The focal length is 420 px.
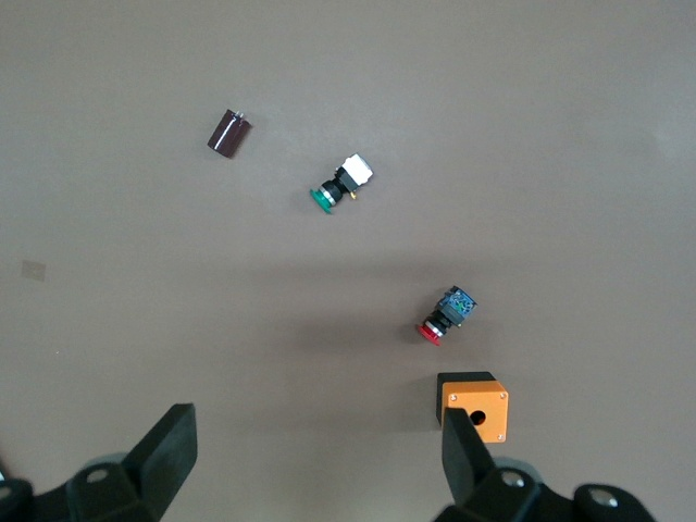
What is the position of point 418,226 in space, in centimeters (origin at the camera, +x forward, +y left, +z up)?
(55.5, -8.9, 4.7)

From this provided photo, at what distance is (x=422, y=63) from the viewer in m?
0.521

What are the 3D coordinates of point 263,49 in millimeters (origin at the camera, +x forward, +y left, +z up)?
(514, 107, 262)

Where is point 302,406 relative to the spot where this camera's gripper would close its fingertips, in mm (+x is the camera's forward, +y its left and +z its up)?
(429, 57, -143)

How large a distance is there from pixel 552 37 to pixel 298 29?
316 mm

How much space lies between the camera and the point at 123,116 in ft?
1.717

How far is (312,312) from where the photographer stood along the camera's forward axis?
571 mm

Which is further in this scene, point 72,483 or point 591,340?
point 591,340

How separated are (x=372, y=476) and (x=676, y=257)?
0.526m

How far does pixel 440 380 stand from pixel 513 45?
44.3 centimetres

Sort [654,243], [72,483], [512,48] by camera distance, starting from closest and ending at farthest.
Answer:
[72,483], [512,48], [654,243]

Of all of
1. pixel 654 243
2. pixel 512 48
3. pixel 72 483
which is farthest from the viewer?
pixel 654 243

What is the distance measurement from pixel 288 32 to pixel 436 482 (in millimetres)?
649

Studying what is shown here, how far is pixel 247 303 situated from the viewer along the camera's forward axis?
1.859ft

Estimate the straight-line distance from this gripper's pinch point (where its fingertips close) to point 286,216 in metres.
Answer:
0.409

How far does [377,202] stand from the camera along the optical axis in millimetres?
548

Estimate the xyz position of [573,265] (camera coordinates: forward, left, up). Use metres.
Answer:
(0.569, -0.303, -0.004)

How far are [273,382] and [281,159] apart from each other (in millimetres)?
303

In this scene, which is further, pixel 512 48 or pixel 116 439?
pixel 116 439

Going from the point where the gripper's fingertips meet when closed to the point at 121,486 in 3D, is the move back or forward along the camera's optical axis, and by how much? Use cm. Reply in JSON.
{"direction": "back", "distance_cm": 5.9}

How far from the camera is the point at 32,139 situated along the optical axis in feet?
1.724

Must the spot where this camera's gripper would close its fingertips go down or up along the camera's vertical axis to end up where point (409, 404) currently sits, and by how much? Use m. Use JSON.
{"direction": "down", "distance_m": 0.141}

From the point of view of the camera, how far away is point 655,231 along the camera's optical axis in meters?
0.563

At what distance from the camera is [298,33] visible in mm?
512

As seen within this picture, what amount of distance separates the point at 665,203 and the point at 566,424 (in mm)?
336

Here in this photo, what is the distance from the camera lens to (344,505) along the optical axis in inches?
24.41

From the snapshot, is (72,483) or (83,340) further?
(83,340)
